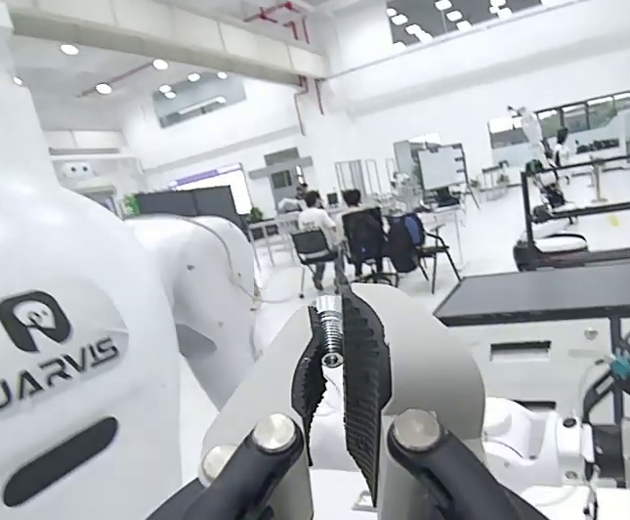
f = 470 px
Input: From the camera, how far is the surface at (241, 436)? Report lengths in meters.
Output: That's 0.09m.
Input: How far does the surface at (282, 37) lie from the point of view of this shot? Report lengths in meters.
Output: About 7.26m from the camera.
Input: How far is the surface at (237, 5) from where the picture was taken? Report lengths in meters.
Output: Estimated at 6.99m.
